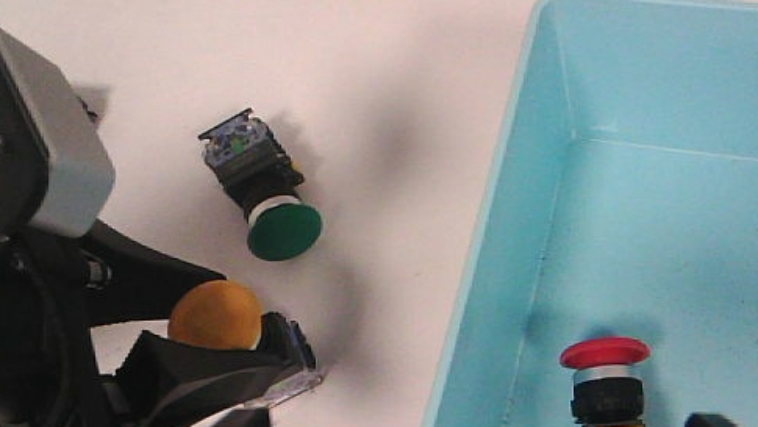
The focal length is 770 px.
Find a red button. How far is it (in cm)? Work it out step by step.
Location: (597, 352)
Opposite edges: (561, 356), (649, 347)
Apparent size = √((649 - 561)² + (356 - 347)²) = 88 px
Real size ≈ 3.9 cm
Distance = focal length × real size / apparent size = 770 × 3.9 / 88 = 34.1 cm
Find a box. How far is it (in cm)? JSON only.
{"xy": [736, 185], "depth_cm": 38.0}
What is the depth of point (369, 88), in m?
0.44
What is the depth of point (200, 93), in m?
0.46
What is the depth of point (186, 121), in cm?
45.4
